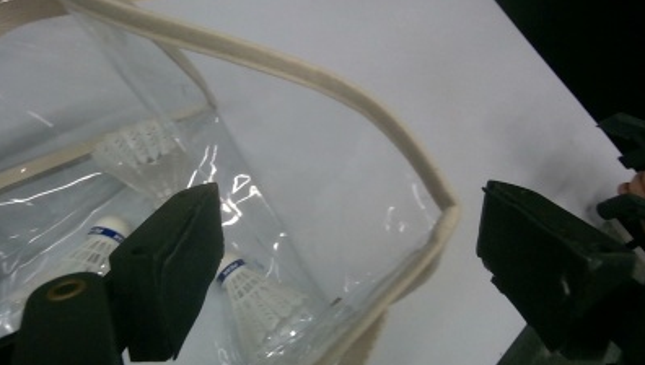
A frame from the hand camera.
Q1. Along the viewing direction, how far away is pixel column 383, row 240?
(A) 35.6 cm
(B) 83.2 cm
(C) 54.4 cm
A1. (A)

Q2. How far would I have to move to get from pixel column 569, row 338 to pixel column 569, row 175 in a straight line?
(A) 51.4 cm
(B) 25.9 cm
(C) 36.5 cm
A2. (A)

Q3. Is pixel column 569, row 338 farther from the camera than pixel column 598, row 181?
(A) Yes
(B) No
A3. (B)

